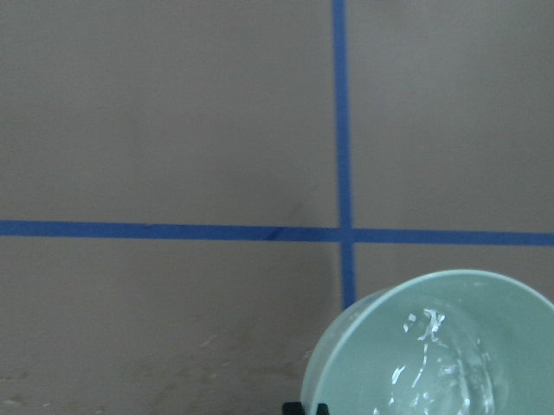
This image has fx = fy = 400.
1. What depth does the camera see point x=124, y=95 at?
268 millimetres
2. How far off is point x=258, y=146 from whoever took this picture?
277 millimetres
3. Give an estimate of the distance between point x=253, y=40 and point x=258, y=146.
76 millimetres
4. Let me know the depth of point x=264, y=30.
285 millimetres
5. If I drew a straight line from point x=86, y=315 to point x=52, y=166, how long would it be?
98 millimetres
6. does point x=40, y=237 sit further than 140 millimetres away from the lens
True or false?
true
